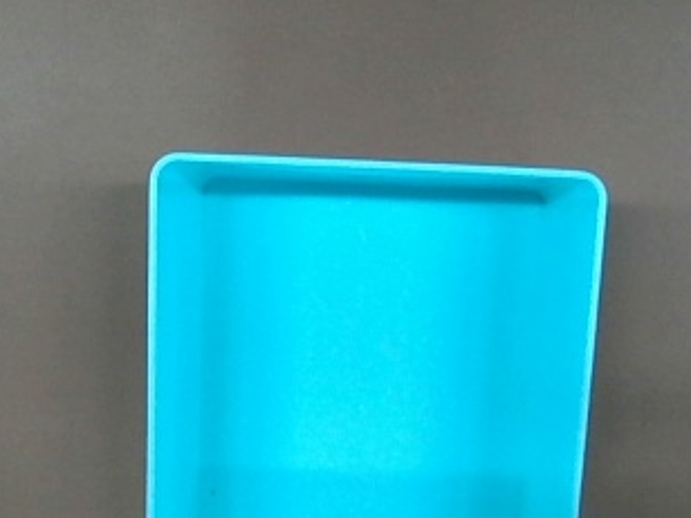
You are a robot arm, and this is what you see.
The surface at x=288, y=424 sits 557 mm from the camera.
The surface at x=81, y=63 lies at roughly 542 mm from the camera.
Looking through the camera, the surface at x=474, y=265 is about 543 mm away.
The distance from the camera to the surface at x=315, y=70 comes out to 542 mm.
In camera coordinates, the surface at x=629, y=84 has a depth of 538 mm.
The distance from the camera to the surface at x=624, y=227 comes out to 545 mm.
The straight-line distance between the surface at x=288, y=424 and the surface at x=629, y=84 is 300 mm.
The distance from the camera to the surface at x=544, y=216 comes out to 534 mm.
